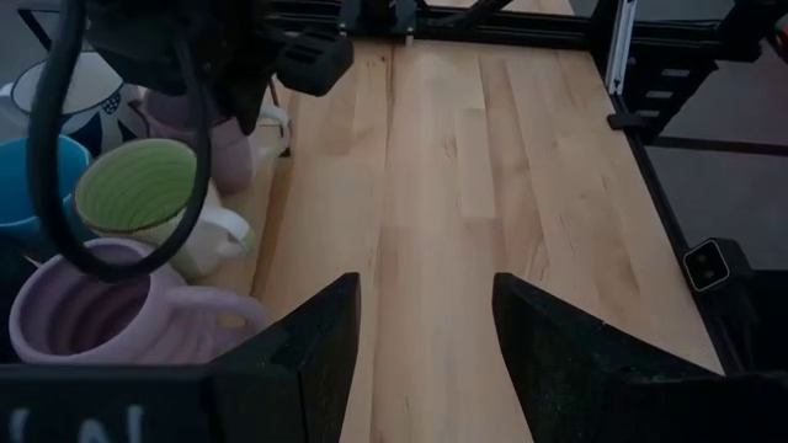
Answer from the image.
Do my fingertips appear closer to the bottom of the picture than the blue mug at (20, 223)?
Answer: yes
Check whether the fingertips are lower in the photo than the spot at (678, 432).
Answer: no
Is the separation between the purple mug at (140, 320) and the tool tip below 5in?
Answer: no
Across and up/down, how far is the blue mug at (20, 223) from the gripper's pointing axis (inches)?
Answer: 10.4in left, 1.3in down
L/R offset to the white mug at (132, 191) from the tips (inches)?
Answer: 8.4in left
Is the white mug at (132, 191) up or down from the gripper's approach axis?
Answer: down
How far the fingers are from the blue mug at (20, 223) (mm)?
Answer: about 307mm
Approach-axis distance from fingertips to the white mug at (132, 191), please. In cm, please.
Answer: about 19.7cm
